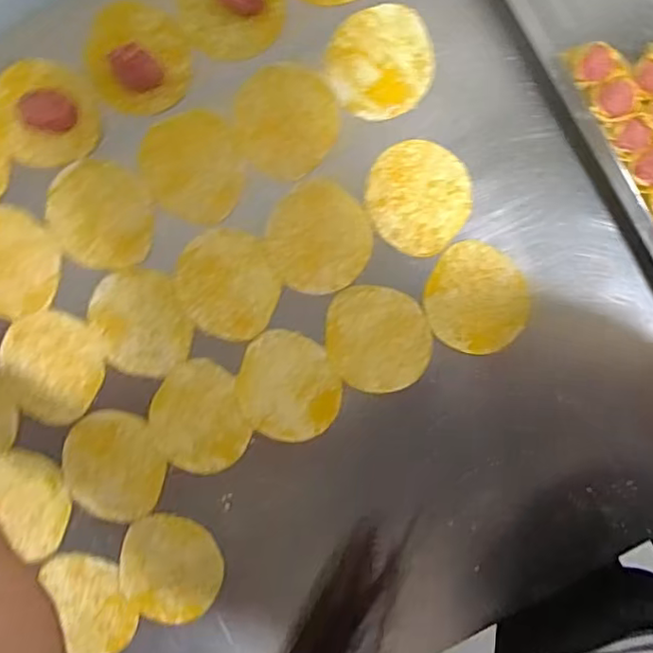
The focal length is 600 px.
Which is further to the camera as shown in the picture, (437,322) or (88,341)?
(88,341)

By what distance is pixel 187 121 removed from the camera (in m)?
0.490

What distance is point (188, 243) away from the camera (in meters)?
0.502

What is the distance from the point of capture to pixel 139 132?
496mm

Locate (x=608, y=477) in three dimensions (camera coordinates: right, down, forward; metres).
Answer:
(0.229, 0.124, 0.469)

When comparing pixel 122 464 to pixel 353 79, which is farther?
pixel 122 464

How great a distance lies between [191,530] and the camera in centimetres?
53.7

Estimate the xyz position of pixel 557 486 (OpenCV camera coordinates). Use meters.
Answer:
(0.190, 0.132, 0.480)

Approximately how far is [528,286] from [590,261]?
5.3 centimetres

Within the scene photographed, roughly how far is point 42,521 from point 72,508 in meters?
0.027

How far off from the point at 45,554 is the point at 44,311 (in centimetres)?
19.8

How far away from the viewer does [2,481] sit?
56.8cm

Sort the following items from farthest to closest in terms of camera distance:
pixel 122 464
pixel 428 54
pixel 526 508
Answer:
pixel 122 464
pixel 526 508
pixel 428 54

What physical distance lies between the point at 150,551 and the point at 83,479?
3.15 inches

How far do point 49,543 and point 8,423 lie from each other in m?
0.104

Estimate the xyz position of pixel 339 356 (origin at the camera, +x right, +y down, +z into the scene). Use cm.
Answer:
(1.3, 2.3, 49.2)

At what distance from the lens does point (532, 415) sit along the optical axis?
0.479 metres

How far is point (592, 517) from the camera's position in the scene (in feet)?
1.559

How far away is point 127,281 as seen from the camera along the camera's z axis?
521 millimetres

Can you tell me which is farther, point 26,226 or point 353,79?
point 26,226

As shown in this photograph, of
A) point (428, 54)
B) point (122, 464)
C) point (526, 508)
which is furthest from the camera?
point (122, 464)

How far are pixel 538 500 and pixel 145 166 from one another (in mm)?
415

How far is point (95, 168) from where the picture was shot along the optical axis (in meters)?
0.508
